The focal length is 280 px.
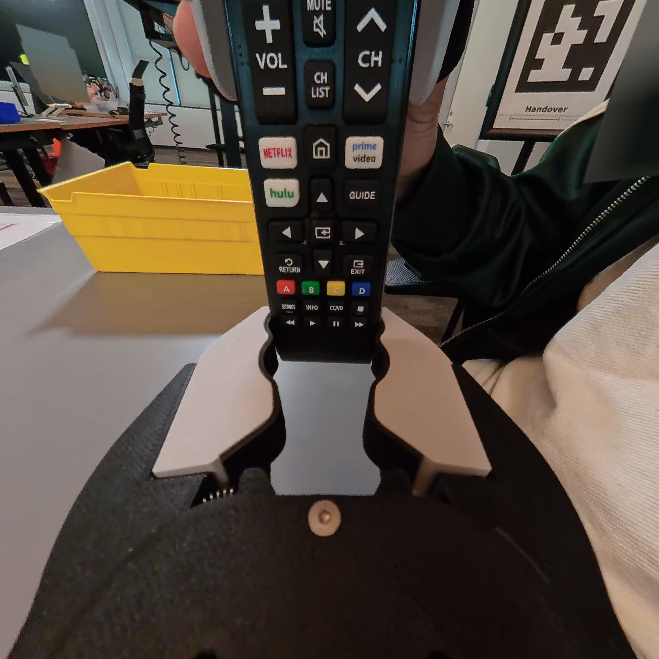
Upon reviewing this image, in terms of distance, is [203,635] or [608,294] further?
[608,294]

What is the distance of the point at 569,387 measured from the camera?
20.9cm

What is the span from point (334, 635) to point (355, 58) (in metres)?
0.111

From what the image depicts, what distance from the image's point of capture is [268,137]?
7.7 cm

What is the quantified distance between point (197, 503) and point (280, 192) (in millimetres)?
82

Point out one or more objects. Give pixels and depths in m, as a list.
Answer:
- black remote [321,214]: 0.087 m
- yellow bin [149,221]: 0.329 m
- grey table [71,321]: 0.290 m

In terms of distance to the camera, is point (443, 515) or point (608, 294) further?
point (608, 294)

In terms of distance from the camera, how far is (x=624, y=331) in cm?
19.8

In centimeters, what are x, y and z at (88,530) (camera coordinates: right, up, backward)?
(-4.5, -3.8, -5.2)

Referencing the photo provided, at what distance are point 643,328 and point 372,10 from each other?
0.832ft

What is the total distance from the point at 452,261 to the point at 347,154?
0.638 ft

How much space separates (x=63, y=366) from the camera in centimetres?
24.2

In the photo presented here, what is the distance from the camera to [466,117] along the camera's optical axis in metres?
2.918

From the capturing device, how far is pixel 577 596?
0.144 feet

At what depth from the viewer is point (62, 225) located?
489mm

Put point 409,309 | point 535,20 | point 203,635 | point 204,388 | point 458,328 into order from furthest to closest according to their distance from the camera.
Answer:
point 409,309 > point 458,328 > point 535,20 > point 204,388 > point 203,635

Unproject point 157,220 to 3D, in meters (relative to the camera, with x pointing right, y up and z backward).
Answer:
(-0.205, 0.130, -0.329)

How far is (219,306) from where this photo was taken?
0.330 metres
